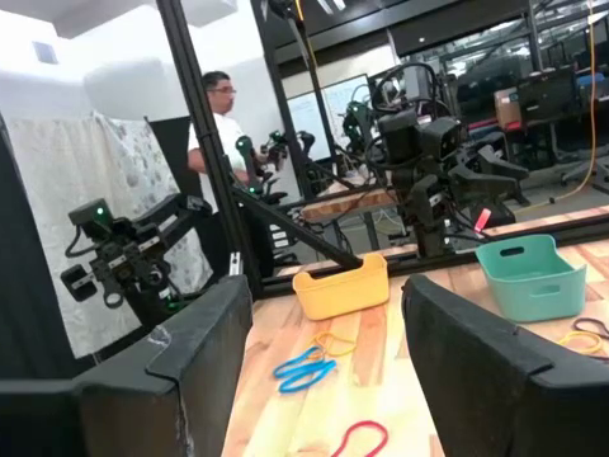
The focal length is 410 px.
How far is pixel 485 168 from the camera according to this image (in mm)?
570

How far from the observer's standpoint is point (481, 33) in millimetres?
3575

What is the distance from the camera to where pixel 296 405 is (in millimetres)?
459

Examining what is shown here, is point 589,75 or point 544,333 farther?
point 589,75

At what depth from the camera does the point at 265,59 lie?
334.5cm

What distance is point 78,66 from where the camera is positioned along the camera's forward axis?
328.3cm

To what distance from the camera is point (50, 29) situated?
3118 mm

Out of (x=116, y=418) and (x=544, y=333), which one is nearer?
(x=116, y=418)

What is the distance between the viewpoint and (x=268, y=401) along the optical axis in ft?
1.568

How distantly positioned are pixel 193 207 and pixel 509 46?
362.5 cm

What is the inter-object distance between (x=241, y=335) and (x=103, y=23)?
3861 mm

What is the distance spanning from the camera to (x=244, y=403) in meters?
0.491

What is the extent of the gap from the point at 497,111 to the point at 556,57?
64.1cm

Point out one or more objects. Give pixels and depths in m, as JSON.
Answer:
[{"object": "table", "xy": [369, 368], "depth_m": 0.492}]

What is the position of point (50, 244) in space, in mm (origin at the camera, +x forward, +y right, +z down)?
(1808, -1145, 71)

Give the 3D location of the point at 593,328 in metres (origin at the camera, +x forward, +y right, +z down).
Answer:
(0.452, 0.312, 0.108)

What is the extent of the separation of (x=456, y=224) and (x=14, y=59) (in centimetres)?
330.5

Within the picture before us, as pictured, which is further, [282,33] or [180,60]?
[282,33]
